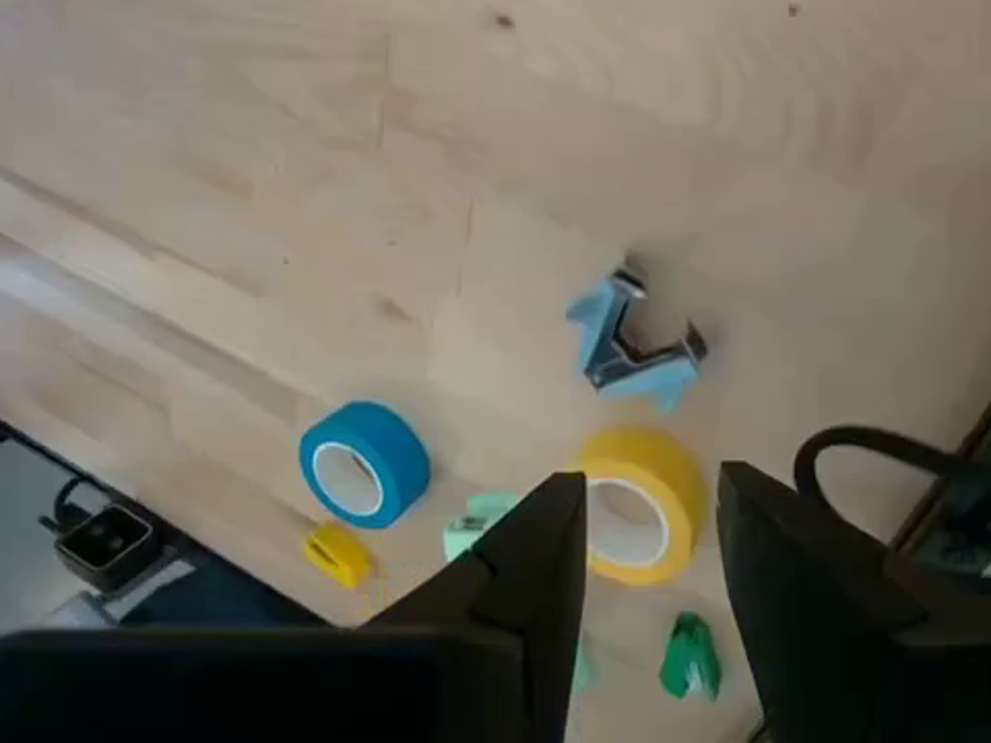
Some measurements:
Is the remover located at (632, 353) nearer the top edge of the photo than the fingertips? yep
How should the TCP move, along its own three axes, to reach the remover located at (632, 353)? right by 7 mm, down by 21 mm, forward by 130 mm
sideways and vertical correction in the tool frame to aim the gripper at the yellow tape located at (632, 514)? right by 11 mm, down by 103 mm
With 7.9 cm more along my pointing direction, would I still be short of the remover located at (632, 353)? yep
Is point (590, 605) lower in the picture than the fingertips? yep
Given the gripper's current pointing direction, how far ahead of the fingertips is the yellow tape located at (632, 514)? about 155 mm
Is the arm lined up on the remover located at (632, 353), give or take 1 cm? nope
